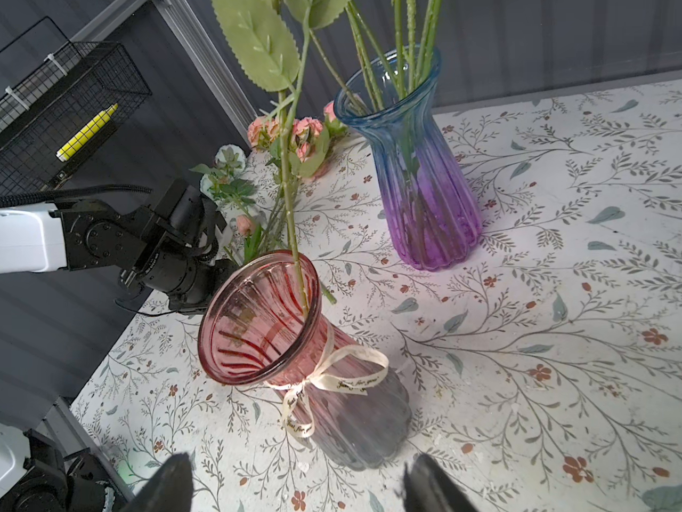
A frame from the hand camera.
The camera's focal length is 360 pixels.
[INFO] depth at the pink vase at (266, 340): 28.7 centimeters
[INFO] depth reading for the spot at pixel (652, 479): 28.1 centimeters
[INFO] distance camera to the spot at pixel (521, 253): 43.1 centimeters
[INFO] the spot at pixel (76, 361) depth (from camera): 67.2 centimeters
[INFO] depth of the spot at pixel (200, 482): 41.7 centimeters
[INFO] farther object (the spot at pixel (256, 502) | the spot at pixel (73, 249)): the spot at pixel (256, 502)
